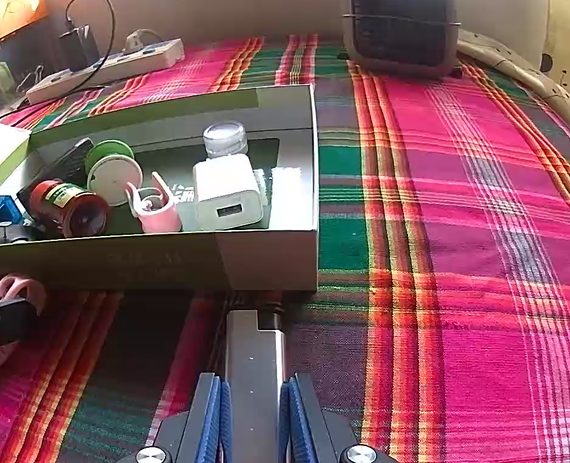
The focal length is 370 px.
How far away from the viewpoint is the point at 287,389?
0.375 ft

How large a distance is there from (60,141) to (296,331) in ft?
0.86

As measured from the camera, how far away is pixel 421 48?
329 mm

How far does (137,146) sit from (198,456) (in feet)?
0.83

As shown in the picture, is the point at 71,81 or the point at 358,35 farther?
the point at 71,81

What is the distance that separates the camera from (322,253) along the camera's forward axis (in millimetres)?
176

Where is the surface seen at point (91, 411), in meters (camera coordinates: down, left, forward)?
(0.071, 0.078, 0.122)

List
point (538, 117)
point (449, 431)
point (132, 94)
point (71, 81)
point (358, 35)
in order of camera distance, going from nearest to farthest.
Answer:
point (449, 431) < point (538, 117) < point (358, 35) < point (132, 94) < point (71, 81)

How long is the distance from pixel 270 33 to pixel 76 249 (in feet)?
1.74

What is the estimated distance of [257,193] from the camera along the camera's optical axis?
0.18 metres

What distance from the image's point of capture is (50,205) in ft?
0.59

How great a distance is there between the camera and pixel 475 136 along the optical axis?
0.26 meters

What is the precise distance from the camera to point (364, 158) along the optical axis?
238 mm

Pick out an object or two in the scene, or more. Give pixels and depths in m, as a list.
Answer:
- silver lighter (255, 398): 0.110 m
- plaid cloth (526, 309): 0.143 m

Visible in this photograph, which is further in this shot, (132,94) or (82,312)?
(132,94)

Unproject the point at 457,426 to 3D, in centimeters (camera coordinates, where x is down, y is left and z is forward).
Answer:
(6.6, -6.4, 11.0)

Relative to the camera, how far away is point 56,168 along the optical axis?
22.0 centimetres

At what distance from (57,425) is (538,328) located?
21.3 cm
